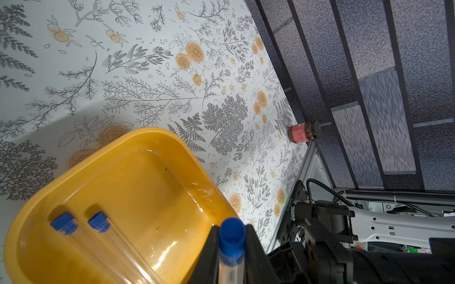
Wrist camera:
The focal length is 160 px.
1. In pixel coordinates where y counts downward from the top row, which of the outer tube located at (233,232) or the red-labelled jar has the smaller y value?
the red-labelled jar
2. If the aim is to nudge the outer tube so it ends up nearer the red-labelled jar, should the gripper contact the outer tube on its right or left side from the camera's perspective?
left
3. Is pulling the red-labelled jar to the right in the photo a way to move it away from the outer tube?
yes
